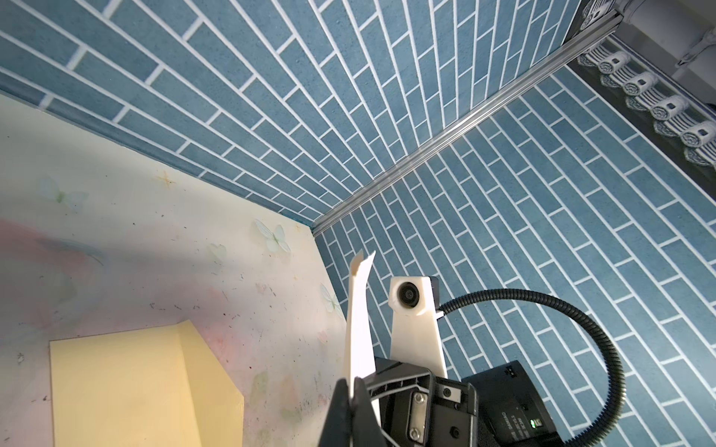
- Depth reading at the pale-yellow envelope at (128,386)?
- 25.2 centimetres
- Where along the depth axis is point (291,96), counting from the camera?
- 45.4 centimetres
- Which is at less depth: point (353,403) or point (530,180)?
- Point (353,403)
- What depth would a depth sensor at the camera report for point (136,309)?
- 29.2 centimetres
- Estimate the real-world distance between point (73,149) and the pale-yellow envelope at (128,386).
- 28.5 centimetres
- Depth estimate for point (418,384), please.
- 18.4 centimetres
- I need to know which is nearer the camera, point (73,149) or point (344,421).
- Point (344,421)
